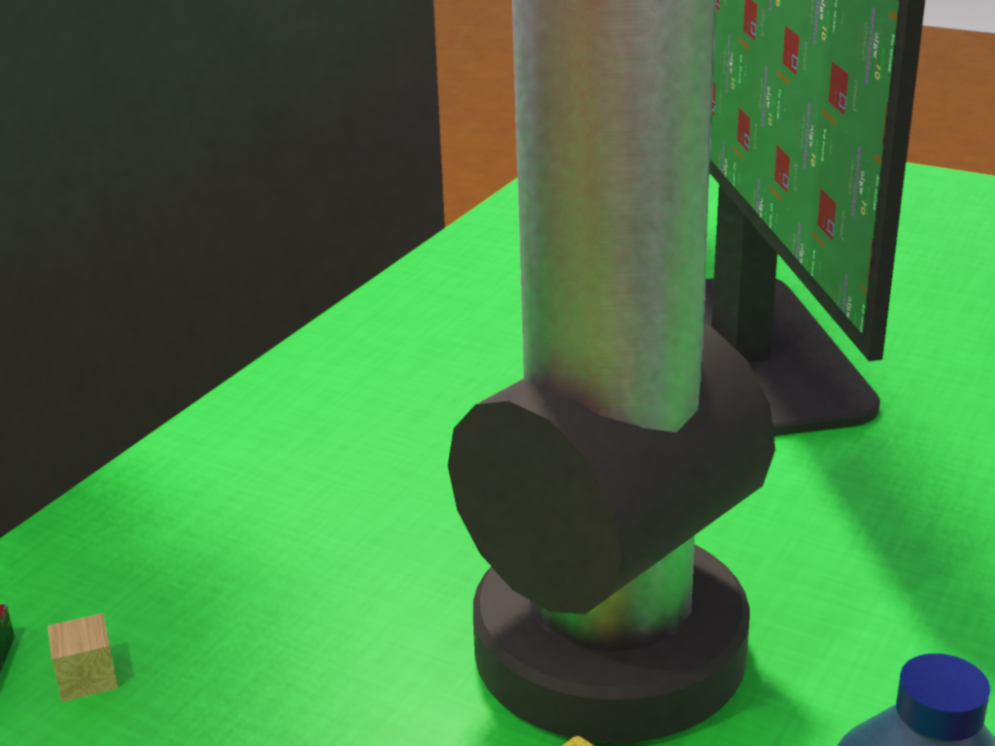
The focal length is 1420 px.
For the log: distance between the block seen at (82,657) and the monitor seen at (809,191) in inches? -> 17.8
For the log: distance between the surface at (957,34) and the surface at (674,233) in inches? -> 173.8
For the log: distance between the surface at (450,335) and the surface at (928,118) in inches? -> 126.2
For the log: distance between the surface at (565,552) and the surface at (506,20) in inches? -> 176.5
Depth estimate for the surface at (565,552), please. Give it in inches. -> 24.9
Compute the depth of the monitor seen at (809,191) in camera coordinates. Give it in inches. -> 30.5
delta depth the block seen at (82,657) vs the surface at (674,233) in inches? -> 4.7
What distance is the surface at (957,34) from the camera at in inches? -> 182.2
